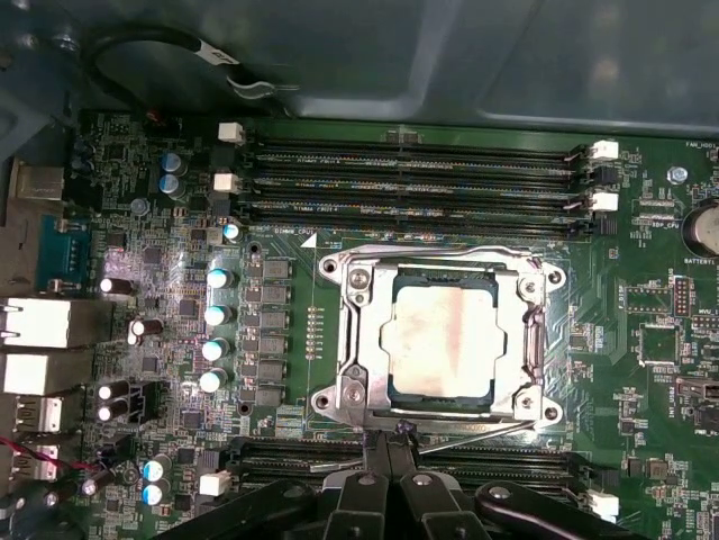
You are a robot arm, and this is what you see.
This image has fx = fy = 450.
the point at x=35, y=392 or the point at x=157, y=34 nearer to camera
The point at x=157, y=34.
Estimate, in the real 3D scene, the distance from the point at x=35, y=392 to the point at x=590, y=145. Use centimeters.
23.0 centimetres.
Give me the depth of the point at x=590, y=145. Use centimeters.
17.7 centimetres.
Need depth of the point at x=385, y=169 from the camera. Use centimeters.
18.9 centimetres.
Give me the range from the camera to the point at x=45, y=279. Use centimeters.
17.8 centimetres.
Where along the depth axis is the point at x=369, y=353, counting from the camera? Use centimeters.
18.1 centimetres.
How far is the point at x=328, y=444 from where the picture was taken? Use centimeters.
18.3 centimetres.
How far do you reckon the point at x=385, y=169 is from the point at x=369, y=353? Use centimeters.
7.7 centimetres.
